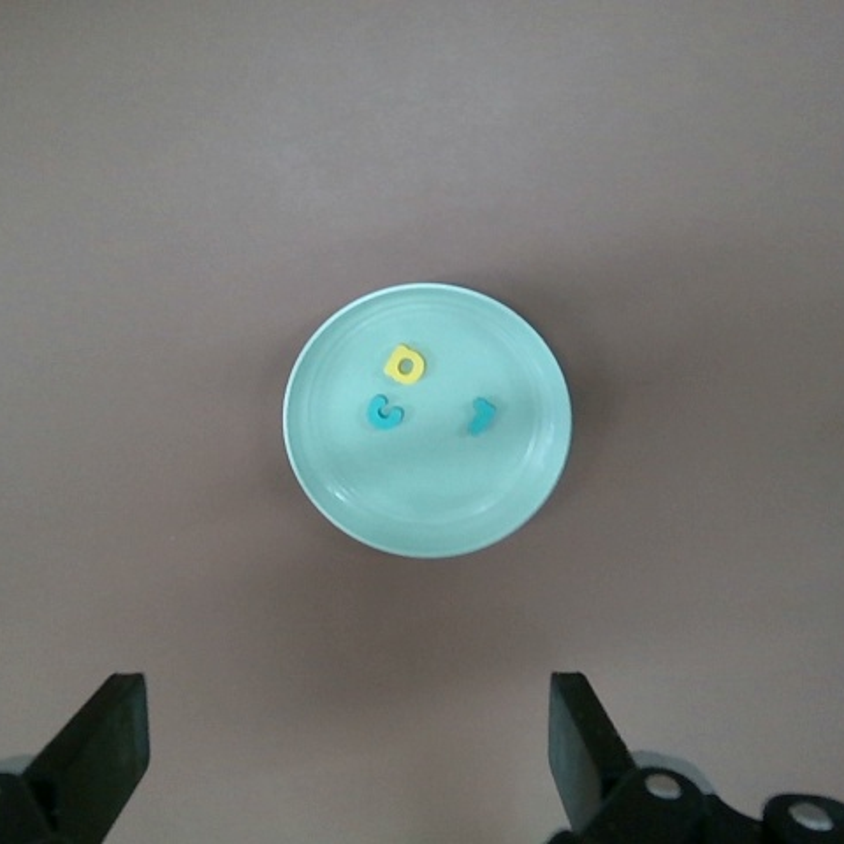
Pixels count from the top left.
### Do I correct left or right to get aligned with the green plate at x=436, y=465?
Confirmed: right.

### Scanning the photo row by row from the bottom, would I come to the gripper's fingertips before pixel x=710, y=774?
No.

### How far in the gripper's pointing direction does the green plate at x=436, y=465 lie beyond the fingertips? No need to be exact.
The green plate at x=436, y=465 is 13 inches ahead.

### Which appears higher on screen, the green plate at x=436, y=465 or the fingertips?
In the camera image, the green plate at x=436, y=465 appears higher than the fingertips.

